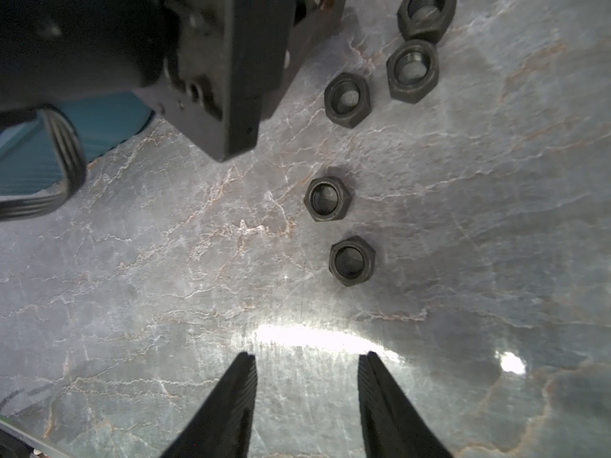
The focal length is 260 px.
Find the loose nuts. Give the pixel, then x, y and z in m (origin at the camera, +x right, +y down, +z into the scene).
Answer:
(353, 259), at (0.024, 0.014, 0.128)

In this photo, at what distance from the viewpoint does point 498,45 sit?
106 mm

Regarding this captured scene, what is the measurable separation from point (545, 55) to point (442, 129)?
0.042 meters

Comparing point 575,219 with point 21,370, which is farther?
point 21,370

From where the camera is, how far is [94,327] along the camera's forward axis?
0.227 meters

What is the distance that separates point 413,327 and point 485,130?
0.288 ft

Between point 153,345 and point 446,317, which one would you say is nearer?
point 446,317

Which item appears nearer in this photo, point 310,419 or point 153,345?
point 310,419

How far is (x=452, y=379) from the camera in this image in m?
0.119

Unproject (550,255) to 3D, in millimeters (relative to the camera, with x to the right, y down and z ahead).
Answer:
(97, 10, 103)

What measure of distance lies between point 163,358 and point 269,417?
3.66 inches

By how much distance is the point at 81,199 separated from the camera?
0.739 feet

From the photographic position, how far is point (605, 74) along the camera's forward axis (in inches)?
3.71

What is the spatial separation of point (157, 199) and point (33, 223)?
188 millimetres

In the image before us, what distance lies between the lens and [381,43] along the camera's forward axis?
123mm

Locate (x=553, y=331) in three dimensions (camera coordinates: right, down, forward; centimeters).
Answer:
(9.9, 3.8, 10.4)

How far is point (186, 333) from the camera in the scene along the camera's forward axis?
183 millimetres

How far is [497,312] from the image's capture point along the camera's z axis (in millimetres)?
111
